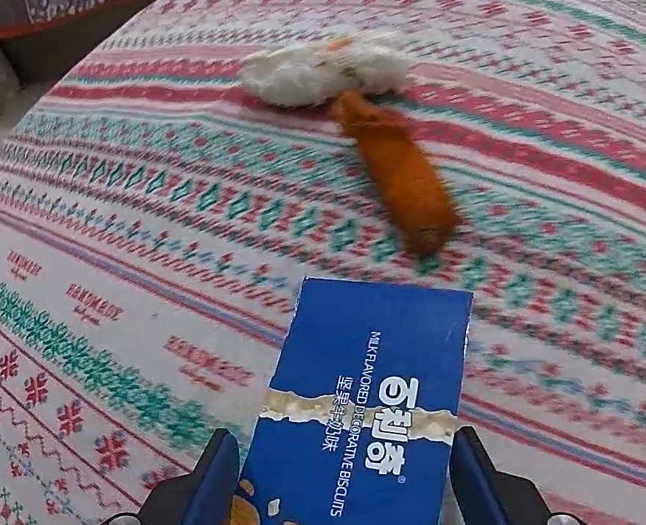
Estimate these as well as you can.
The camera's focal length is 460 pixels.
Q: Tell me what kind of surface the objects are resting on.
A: They are on a white cloth with red, green and blue patterned bands.
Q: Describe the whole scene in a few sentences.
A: A blue biscuit box with white lettering sits between two dark gripper fingers at the bottom of the view. Beyond it, a brownish-orange elongated object and a crumpled white item that looks like tissue lie on a cloth with bands of red, green and blue patterns.
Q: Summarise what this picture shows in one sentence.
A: A gripper is positioned around a blue biscuit box, with an orange-brown object and a crumpled white item lying farther back on a patterned cloth.
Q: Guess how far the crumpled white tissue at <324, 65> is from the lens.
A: 21.4 cm
